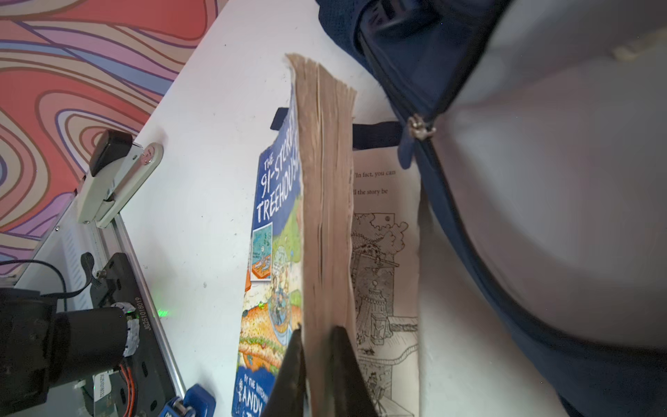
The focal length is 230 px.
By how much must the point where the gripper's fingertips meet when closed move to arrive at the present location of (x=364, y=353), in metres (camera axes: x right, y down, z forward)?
(0.029, 0.049, 0.076)

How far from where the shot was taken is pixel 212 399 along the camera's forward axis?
8.44 inches

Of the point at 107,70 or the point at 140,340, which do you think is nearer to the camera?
the point at 140,340

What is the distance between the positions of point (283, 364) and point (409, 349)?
12.1 cm

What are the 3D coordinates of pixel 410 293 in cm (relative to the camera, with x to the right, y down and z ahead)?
(6.2, 5.8, 17.0)

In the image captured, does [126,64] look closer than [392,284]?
No

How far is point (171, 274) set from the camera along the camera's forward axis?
0.275 m

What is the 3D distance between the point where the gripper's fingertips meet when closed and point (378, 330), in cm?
9.3

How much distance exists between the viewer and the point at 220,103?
1.028 feet

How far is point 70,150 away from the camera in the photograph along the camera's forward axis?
38.1cm

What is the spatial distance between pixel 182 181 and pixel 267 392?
0.917ft

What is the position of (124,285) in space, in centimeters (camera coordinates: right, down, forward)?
(-24.8, 8.9, 28.9)

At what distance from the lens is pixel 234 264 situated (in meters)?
0.242

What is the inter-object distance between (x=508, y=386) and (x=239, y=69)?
39.5 cm

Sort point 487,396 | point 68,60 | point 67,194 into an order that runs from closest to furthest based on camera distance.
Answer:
point 487,396 → point 68,60 → point 67,194

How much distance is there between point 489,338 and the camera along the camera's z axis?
148 mm

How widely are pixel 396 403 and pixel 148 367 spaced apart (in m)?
0.249

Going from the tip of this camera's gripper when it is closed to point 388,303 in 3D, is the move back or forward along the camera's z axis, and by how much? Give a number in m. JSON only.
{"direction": "forward", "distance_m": 0.079}

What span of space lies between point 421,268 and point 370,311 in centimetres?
4.8

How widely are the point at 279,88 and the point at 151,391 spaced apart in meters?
0.328

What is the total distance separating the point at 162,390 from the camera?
0.229 m

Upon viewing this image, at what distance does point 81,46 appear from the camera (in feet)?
1.053

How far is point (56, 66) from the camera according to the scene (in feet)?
1.039

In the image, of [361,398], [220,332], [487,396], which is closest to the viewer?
[361,398]

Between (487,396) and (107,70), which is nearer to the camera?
(487,396)

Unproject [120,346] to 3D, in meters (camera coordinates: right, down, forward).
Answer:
(-0.214, 0.135, 0.244)

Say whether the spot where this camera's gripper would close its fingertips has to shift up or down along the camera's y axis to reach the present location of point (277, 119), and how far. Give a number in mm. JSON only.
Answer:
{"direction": "up", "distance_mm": 144}
